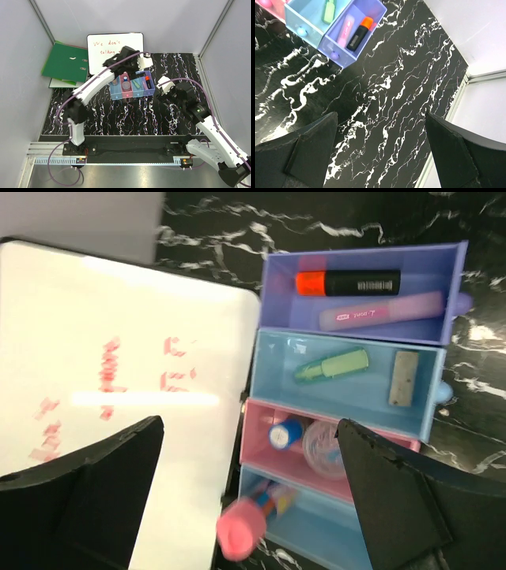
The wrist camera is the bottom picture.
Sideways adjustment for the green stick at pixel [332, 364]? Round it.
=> 9 centimetres right
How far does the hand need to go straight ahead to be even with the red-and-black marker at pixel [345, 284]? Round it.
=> 20 centimetres
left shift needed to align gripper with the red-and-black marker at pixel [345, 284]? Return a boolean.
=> False
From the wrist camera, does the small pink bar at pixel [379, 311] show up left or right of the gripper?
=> Right
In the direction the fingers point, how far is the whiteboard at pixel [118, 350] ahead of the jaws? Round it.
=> 18 centimetres
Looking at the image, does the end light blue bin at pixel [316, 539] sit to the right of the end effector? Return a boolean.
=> True
